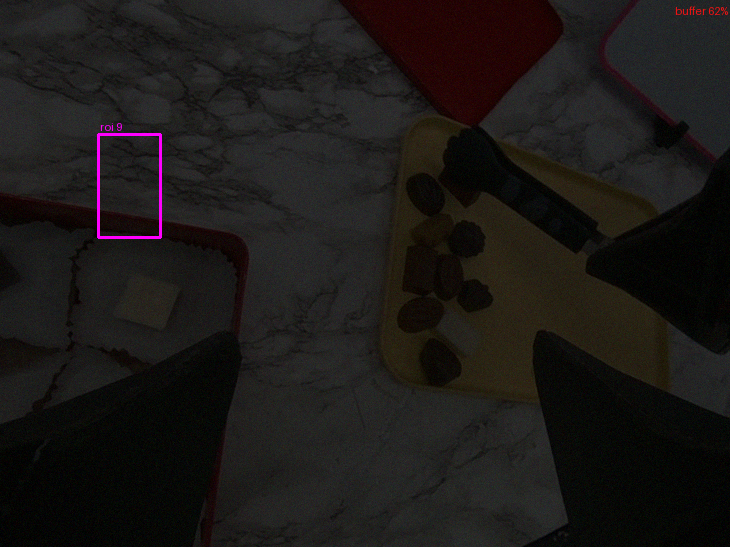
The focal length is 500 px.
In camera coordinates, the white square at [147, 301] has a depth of 11 inches.
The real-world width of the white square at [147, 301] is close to 1 inch.
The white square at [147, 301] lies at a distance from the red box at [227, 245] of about 2 inches.
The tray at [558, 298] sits 18 inches from the camera.
